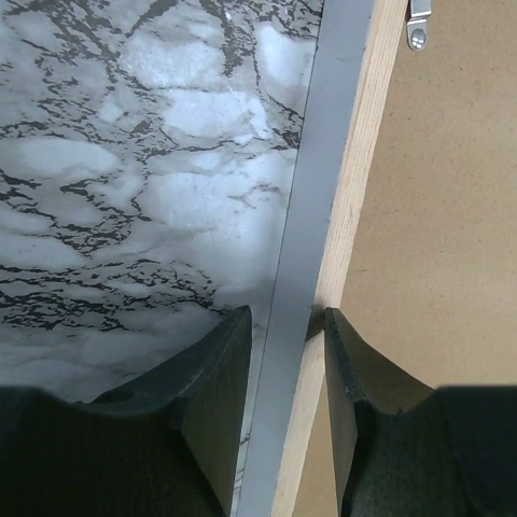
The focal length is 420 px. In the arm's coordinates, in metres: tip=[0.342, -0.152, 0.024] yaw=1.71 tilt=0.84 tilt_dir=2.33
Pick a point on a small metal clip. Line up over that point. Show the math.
Small metal clip: pixel (420, 22)
Going straight down, the gripper lands at: (269, 306)
Offset right in the image ≈ 0.066 m
Offset up in the image ≈ 0.096 m
Image right, in the arm's axes = (cos(yaw), sin(yaw)) = (cos(1.71), sin(1.71)) = (-0.139, 0.990)
Image up, in the arm's axes = (-sin(yaw), cos(yaw)) = (-0.990, -0.139)
Move = offset right × image right + offset up × image up = 0.066 × (-0.139, 0.990) + 0.096 × (-0.990, -0.139) = (-0.104, 0.052) m
Goal = tip + move = (0.342, -0.152) + (-0.104, 0.052) = (0.238, -0.100) m
Distance to move = √((-0.104)² + 0.052²) = 0.116 m
Lined up to begin with (within 0.02 m)? 0.116 ≥ 0.02, so no
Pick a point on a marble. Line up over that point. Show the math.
Marble: pixel (130, 128)
Going straight down, the gripper lands at: (269, 306)
Offset right in the image ≈ -0.040 m
Offset up in the image ≈ 0.066 m
Image right, in the arm's axes = (cos(yaw), sin(yaw)) = (cos(1.71), sin(1.71)) = (-0.139, 0.990)
Image up, in the arm's axes = (-sin(yaw), cos(yaw)) = (-0.990, -0.139)
Move = offset right × image right + offset up × image up = -0.040 × (-0.139, 0.990) + 0.066 × (-0.990, -0.139) = (-0.060, -0.049) m
Goal = tip + move = (0.342, -0.152) + (-0.060, -0.049) = (0.282, -0.201) m
Distance to move = √((-0.060)² + (-0.049)²) = 0.077 m
Lined up to begin with (within 0.02 m)? 0.077 ≥ 0.02, so no
